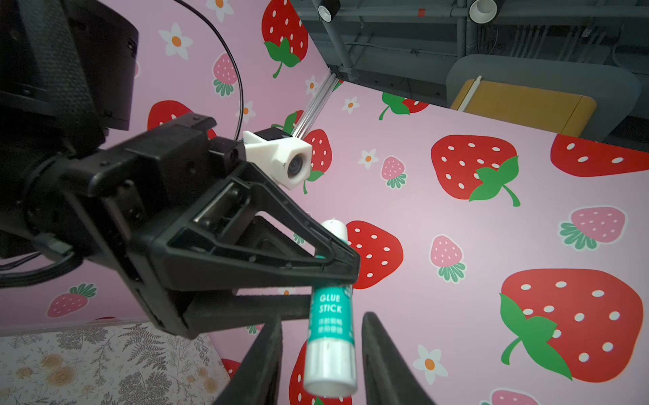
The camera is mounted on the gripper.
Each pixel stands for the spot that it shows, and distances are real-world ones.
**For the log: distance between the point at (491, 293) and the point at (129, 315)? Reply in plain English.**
959 millimeters or so.

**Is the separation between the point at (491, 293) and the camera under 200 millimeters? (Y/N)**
N

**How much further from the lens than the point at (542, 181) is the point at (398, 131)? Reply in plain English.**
I'd say 202 millimeters.

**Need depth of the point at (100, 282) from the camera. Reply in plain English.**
Close to 597 millimeters.

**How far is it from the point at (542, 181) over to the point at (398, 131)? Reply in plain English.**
roughly 347 millimeters

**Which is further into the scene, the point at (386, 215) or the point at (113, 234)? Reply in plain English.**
The point at (386, 215) is more distant.

